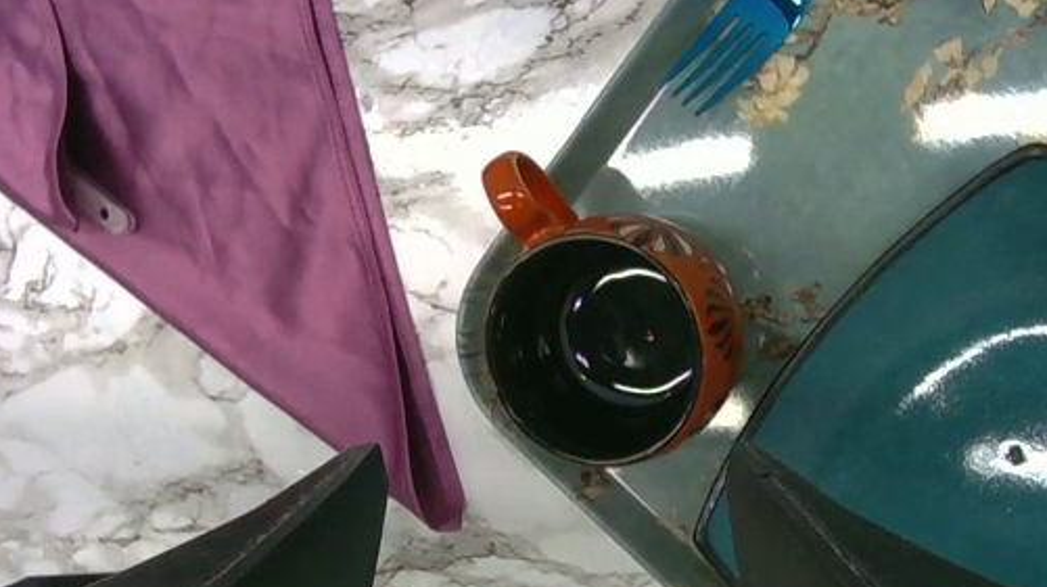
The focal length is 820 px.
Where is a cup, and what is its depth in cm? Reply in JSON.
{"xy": [615, 320], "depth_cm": 29.2}
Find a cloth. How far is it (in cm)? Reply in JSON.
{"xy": [128, 36], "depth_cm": 36.6}
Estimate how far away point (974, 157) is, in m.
0.26
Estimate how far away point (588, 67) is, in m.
0.30
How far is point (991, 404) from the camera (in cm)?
25.0
